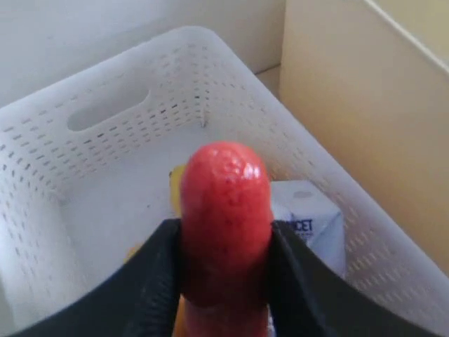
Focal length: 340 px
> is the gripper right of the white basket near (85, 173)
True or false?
True
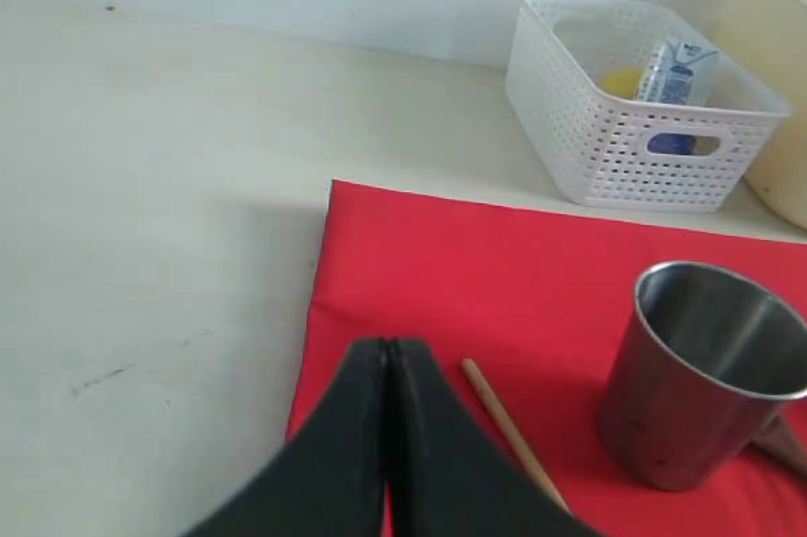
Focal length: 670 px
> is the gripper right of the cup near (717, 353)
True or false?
False
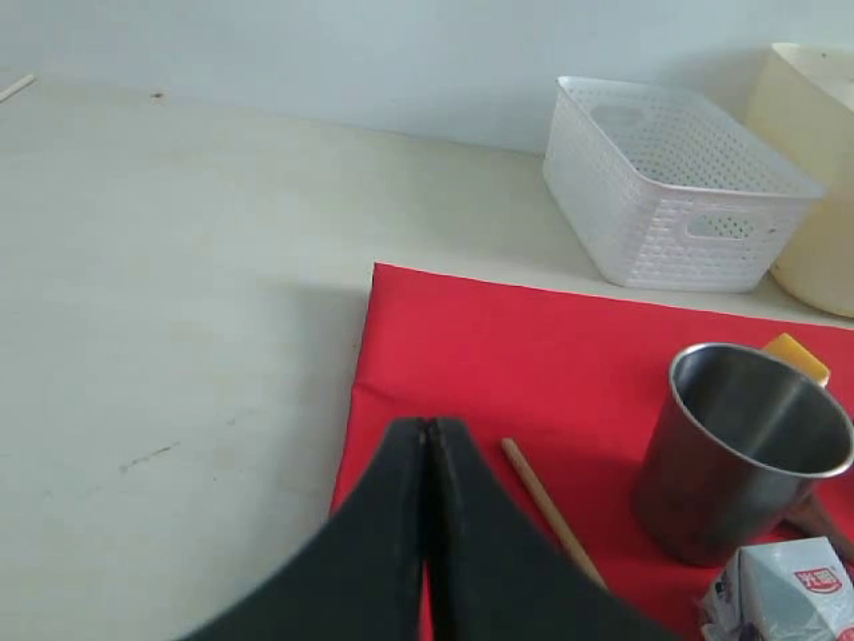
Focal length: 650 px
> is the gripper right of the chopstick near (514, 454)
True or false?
False
